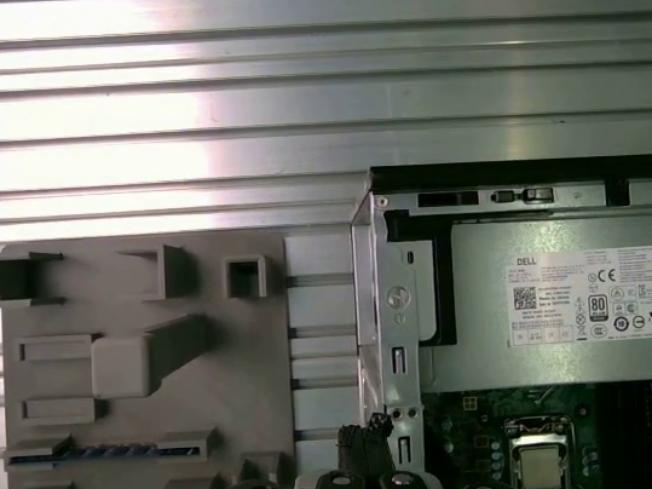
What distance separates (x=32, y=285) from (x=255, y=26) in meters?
0.27

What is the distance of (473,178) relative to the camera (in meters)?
0.21

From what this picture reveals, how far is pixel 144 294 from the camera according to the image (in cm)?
33.9

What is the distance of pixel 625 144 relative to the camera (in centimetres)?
38.2

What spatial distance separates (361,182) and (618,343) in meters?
0.22

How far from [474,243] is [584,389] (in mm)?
217

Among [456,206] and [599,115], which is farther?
[599,115]

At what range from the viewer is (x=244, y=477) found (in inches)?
13.58

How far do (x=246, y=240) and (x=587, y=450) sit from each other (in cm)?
30.3

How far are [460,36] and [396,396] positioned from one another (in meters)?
0.31

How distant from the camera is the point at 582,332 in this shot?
0.21 meters

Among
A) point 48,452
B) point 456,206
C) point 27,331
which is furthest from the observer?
point 27,331

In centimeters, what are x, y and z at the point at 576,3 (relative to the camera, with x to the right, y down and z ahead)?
(20.4, -19.7, 38.8)

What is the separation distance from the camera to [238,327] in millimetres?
367

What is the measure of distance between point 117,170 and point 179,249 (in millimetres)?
84

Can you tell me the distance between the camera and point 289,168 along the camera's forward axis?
0.38 m

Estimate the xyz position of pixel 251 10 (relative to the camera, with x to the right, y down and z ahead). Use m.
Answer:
(-0.060, -0.187, 0.388)

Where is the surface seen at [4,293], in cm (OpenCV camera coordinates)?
(-23.1, 3.5, 34.3)

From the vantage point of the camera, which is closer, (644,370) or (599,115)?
(644,370)

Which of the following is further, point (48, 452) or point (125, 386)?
point (48, 452)

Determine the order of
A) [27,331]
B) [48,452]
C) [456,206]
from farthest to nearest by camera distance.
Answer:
[27,331], [48,452], [456,206]

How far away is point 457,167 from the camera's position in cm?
20.8

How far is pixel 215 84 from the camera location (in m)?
0.38
